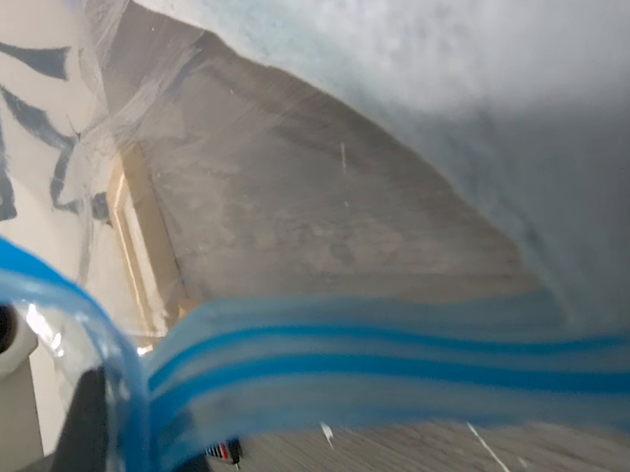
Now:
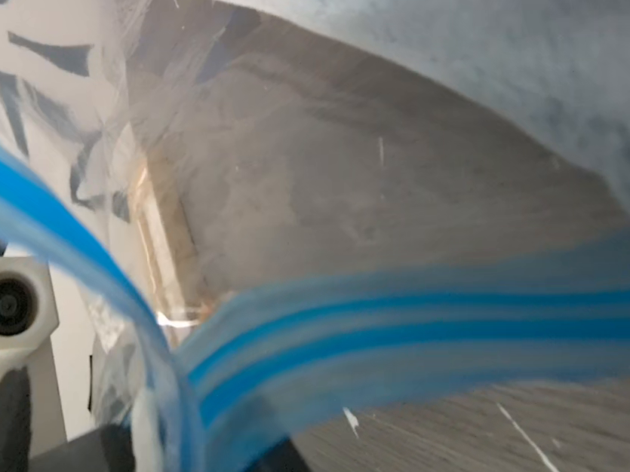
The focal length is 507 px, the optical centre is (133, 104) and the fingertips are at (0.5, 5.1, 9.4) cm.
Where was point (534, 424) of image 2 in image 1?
[501, 442]
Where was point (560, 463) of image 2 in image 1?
out of view
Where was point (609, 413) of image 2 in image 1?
[574, 434]
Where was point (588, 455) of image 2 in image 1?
out of view
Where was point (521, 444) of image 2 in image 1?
[489, 462]
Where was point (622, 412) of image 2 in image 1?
[588, 433]
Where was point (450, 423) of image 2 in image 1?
[419, 437]
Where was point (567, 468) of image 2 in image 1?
out of view
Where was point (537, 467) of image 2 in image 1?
out of view
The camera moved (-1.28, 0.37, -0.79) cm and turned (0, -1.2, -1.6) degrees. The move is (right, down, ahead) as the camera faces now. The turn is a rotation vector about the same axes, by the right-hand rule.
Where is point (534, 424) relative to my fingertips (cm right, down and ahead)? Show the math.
Same point in image 1: (501, 442)
Lens distortion: small
Without the rotation = (501, 442) rotated by (0, 1.2, 1.6) degrees = (508, 458)
Parallax in y = 458 − 424 = 34 px
Pixels from centre = 458 − 104 = 354 px
Depth = (focal length × move down − pixels from centre × move ahead) / parallax = (507 × 0.37 − 354 × (-0.79)) / 34 = (187.59 − (-279.66)) / 34 = 467.25 / 34 = 13.7 cm
Right of the camera ≈ 10.9 cm
Down from the camera ≈ 8.0 cm
Offset = (right, down, depth) − fingertips = (10.9, 8.0, 13.7) − (0.5, 5.1, 9.4) = (10.4, 2.9, 4.3) cm
Between the fingers? no
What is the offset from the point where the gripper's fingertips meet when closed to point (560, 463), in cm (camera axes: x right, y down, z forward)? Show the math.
Same point in image 1: out of view, so can't triangulate
Depth by eye ≈ 13.1 cm
Right of the camera ≈ 11.1 cm
Down from the camera ≈ 8.7 cm
Offset = (right, down, depth) − fingertips = (11.1, 8.7, 13.1) − (0.5, 5.1, 9.4) = (10.6, 3.6, 3.7) cm
Between the fingers? no
